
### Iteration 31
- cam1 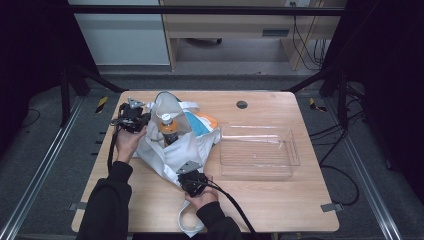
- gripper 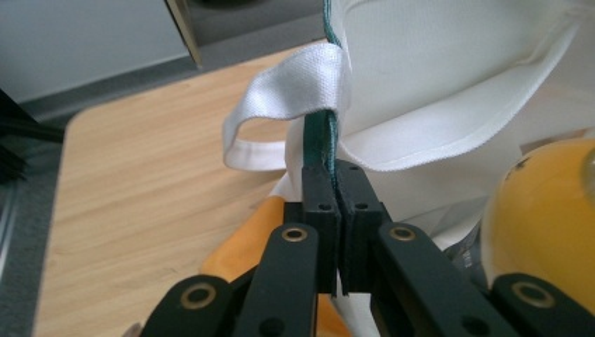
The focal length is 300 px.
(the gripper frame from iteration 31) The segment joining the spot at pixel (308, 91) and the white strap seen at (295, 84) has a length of 0.5 centimetres.
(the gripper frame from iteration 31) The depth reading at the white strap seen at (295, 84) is 9.6 centimetres.

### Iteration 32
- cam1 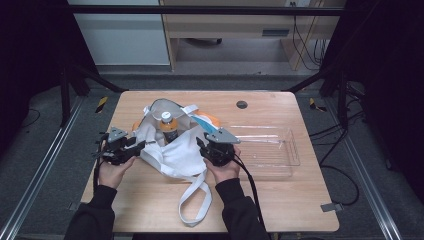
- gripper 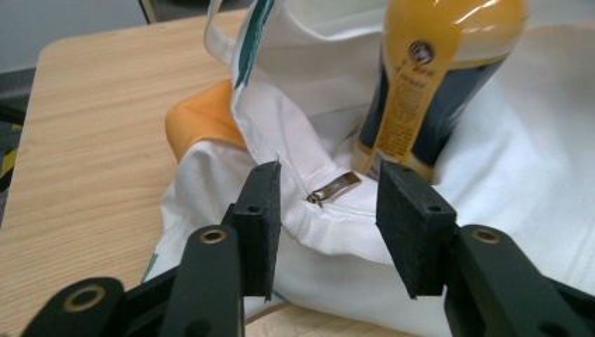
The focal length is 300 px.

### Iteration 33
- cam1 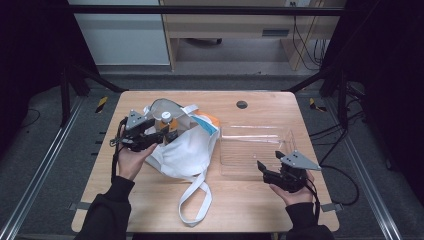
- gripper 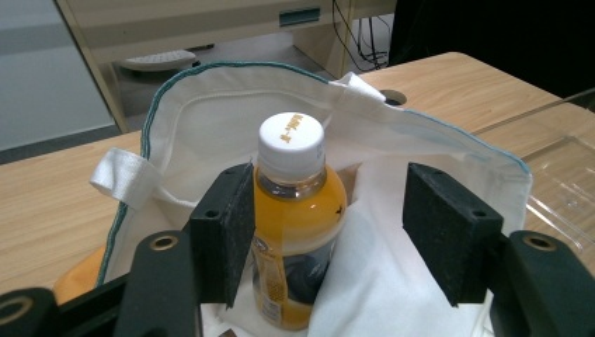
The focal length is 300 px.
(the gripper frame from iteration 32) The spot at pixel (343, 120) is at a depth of 24.1 centimetres.
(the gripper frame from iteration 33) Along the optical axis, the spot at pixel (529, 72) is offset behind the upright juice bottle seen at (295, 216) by 109.7 centimetres.
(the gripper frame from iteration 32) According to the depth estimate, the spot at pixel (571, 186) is 19.2 centimetres from the camera.
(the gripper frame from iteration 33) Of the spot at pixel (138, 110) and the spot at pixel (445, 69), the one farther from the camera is the spot at pixel (138, 110).
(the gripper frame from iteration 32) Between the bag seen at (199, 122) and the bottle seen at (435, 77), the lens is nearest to the bottle.
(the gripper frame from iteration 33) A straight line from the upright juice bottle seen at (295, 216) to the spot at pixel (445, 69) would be 53.7 centimetres long.
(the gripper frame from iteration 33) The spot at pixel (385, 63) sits 185.5 centimetres from the camera.
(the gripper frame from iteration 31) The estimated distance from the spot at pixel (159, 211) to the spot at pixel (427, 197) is 20.4 centimetres.
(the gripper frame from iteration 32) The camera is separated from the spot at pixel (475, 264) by 6.0 centimetres.
